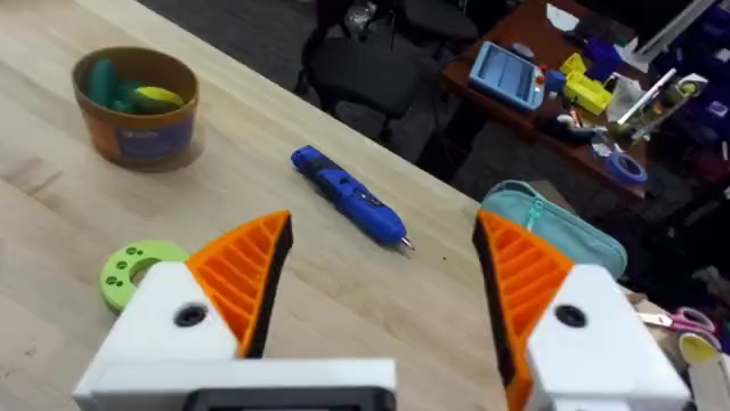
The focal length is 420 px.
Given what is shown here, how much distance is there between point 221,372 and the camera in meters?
0.096

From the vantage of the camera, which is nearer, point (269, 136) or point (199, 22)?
point (269, 136)

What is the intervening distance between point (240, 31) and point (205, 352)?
235.4cm

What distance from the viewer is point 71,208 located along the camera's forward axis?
1.512 ft

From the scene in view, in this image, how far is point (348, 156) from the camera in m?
0.653

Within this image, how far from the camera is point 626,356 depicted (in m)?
0.105

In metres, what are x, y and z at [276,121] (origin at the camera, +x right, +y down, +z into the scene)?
(-0.145, -0.121, 0.648)

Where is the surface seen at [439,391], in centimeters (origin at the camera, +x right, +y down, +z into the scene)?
(8.0, 22.0, 47.9)

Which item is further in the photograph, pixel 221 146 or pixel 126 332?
pixel 221 146

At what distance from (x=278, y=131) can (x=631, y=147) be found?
1.152 metres

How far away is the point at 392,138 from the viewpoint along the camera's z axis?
77.59 inches

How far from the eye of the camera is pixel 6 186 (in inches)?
17.66

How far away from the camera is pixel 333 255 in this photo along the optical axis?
535mm

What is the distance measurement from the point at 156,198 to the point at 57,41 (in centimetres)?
31.4

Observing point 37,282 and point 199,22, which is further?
point 199,22

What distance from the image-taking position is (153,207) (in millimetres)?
495

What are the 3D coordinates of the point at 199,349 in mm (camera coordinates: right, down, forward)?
(-44, 39, 107)

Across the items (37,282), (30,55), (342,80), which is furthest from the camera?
(342,80)

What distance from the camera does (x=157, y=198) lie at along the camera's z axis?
50.4 centimetres

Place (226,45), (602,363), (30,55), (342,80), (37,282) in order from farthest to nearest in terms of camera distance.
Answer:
(226,45), (342,80), (30,55), (37,282), (602,363)

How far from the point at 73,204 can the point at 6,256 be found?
7.9 cm

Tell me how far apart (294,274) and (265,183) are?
0.142m

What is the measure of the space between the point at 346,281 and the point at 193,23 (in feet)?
6.650
